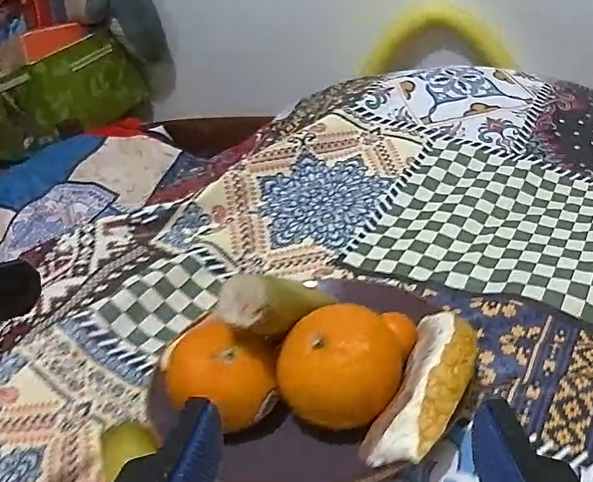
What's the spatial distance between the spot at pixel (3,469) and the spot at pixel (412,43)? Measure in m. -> The distance separating the spot at pixel (3,469) and the spot at pixel (412,43) is roughly 1.35 m.
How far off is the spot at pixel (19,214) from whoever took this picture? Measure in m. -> The camera's distance to the spot at pixel (19,214) comes out to 0.93 m.
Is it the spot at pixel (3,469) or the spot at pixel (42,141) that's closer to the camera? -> In the depth comparison of the spot at pixel (3,469) and the spot at pixel (42,141), the closer one is the spot at pixel (3,469).
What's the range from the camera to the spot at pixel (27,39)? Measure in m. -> The distance from the camera to the spot at pixel (27,39) is 1.35 m.
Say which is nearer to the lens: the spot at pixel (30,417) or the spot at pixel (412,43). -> Of the spot at pixel (30,417) and the spot at pixel (412,43), the lower depth value goes to the spot at pixel (30,417).
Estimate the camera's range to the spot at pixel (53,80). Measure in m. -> In camera coordinates, the spot at pixel (53,80) has a depth of 1.43 m.
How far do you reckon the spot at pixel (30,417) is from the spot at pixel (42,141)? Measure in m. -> The spot at pixel (30,417) and the spot at pixel (42,141) are 1.41 m apart.
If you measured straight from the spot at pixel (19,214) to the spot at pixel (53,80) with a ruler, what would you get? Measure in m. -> The 3D distance between the spot at pixel (19,214) and the spot at pixel (53,80) comes to 0.68 m.
